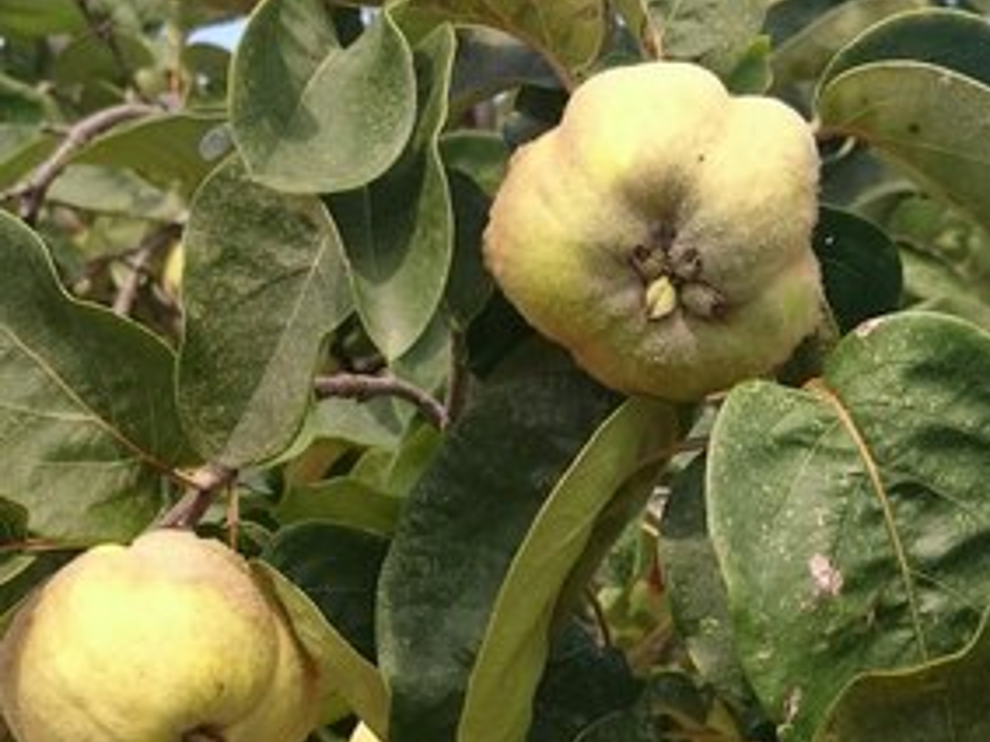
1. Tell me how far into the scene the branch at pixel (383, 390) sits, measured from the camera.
70.9 cm
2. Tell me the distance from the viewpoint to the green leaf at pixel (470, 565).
61.5 cm
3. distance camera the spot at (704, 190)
57.5 cm
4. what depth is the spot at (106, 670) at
61.7 cm
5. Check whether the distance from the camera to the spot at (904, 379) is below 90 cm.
yes
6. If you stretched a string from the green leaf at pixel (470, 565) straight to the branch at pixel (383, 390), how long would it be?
10.9 cm
